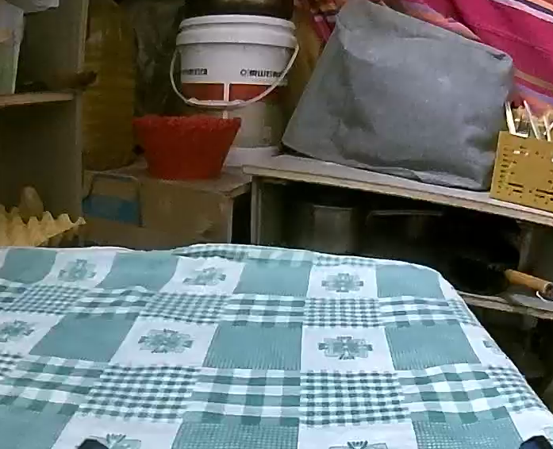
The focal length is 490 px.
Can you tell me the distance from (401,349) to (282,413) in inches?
5.77

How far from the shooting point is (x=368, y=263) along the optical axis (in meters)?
0.61

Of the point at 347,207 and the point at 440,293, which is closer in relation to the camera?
the point at 440,293

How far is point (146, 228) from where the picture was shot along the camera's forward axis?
3.056 ft

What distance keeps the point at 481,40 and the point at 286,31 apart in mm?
481

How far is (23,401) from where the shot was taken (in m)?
0.31

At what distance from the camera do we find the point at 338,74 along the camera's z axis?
1.04 metres

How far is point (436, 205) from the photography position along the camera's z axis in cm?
100.8

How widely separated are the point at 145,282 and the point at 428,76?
67.9cm

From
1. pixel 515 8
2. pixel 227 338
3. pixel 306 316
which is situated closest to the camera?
pixel 227 338

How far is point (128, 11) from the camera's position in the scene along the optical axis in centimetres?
114.9

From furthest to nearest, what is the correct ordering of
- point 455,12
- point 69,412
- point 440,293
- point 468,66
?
point 455,12 > point 468,66 > point 440,293 > point 69,412

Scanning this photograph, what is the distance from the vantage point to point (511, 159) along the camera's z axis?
32.86 inches

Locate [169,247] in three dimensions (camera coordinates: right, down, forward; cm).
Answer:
(-20.3, 4.0, 91.2)

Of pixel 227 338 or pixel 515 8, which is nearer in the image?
pixel 227 338

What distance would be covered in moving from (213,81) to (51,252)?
666 mm

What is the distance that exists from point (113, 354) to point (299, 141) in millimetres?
846

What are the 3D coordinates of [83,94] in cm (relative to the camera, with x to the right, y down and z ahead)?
(-38.9, -27.3, 91.5)

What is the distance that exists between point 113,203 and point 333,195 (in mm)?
465

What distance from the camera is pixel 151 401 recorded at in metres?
0.33

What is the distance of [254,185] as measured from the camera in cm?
97.6

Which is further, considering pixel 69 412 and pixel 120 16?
pixel 120 16

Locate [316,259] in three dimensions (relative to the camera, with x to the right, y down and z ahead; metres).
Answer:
(0.051, 0.043, 0.609)
